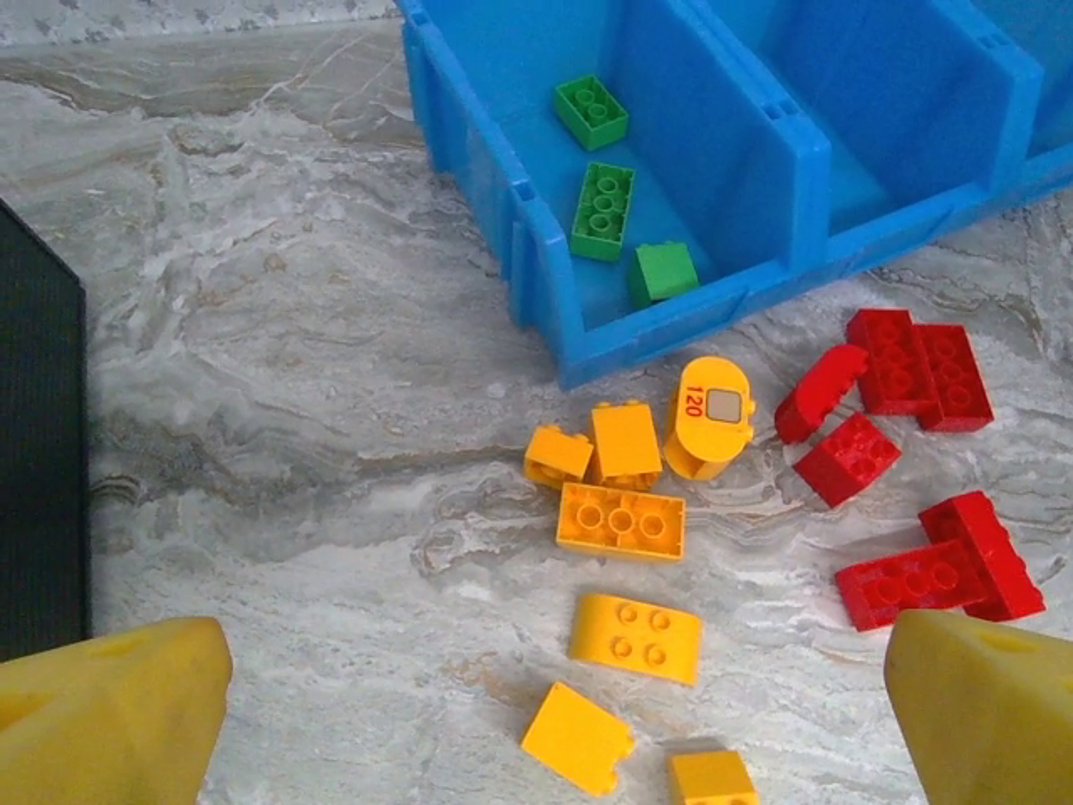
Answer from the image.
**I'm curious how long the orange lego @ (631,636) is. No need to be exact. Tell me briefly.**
Approximately 60mm.

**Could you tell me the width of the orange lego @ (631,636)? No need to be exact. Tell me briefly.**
Something like 31mm.

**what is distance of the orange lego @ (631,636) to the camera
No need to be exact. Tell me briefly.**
Looks like 314mm.

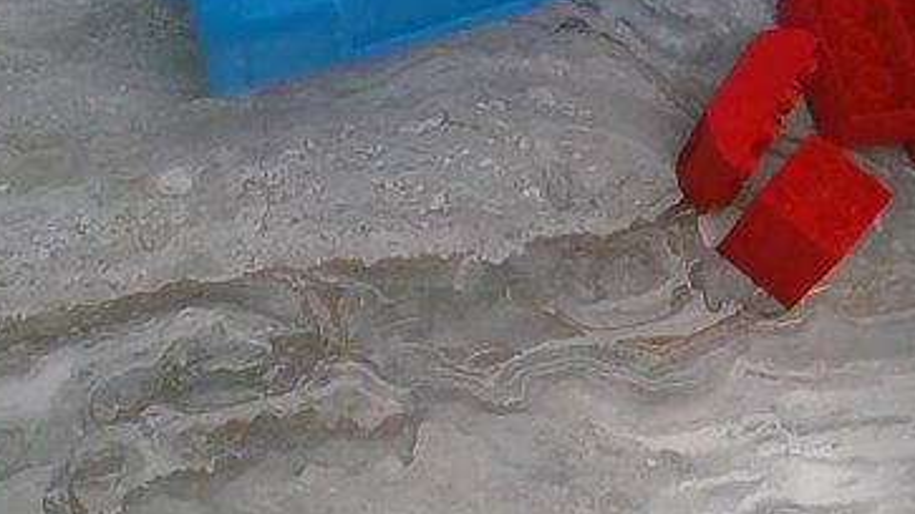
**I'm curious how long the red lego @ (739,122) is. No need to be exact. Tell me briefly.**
Approximately 67mm.

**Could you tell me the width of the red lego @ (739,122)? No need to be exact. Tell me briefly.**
Something like 23mm.

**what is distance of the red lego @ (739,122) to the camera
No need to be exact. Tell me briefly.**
Looks like 312mm.

